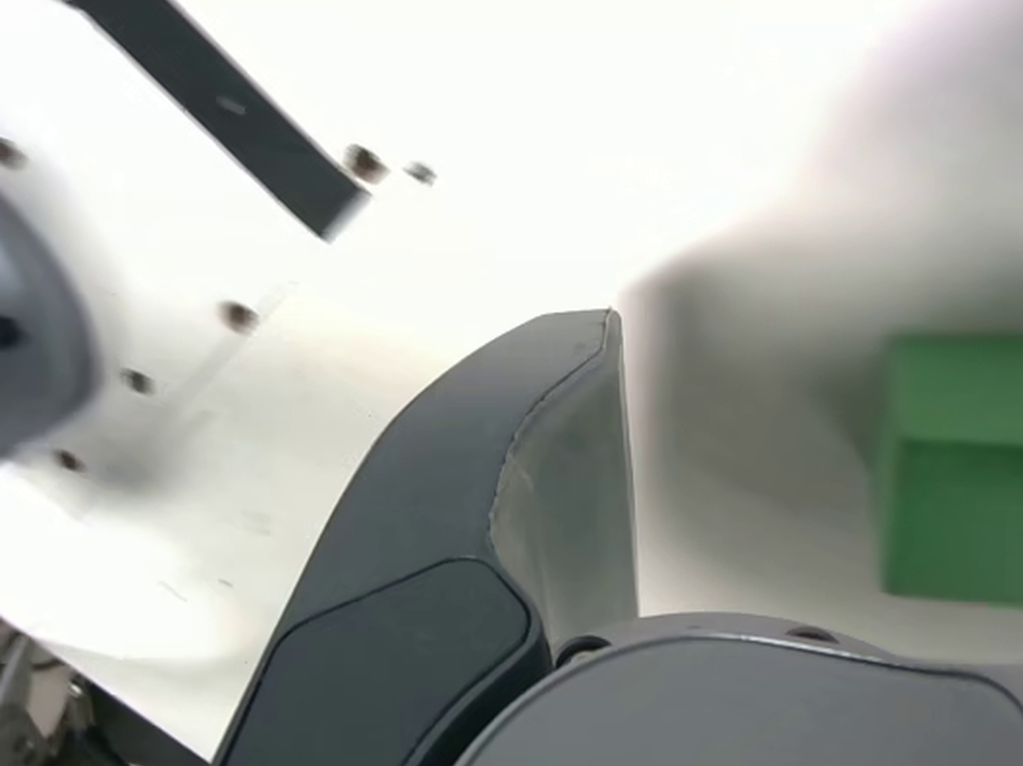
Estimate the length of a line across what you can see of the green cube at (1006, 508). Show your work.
Actual span ≈ 5.5 cm
Edges: (998, 602), (1022, 337)
Span in pixels = sqrt((1022 - 998)^2 + (602 - 337)^2) = 266 px
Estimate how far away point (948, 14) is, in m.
0.131
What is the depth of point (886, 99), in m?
0.140
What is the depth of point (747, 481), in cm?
19.5
